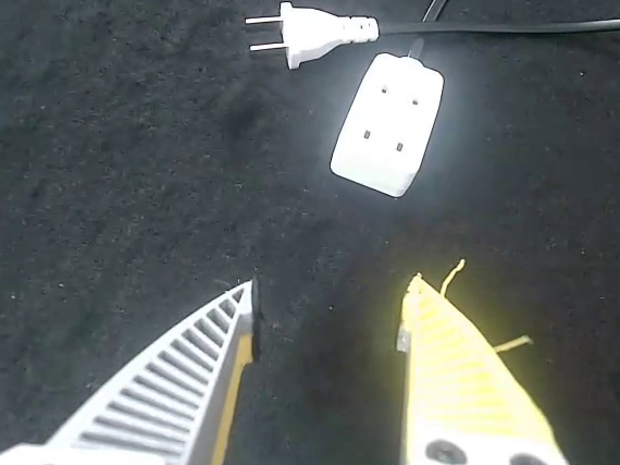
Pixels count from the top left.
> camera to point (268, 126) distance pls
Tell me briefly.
7.5 inches, roughly.
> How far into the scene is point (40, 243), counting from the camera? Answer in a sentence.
I'd estimate 6.7 inches.
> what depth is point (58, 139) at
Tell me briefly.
Somewhere near 7.1 inches.
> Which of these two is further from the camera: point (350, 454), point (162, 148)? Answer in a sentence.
Point (162, 148) lies farther out.
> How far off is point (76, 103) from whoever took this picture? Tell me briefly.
7.3 inches.
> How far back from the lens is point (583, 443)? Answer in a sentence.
The depth is 6.5 inches.
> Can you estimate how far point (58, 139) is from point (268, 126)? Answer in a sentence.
They're about 3.0 inches apart.
